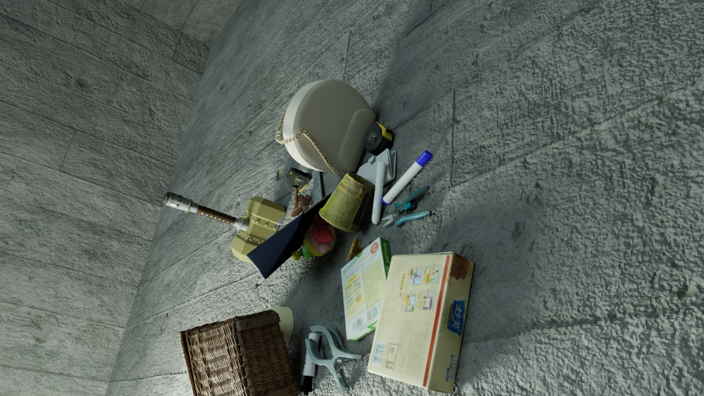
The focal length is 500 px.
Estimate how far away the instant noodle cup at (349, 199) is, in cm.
109.4
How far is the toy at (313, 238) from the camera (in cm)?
119.8
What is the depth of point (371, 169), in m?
1.106
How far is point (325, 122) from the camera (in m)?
1.135
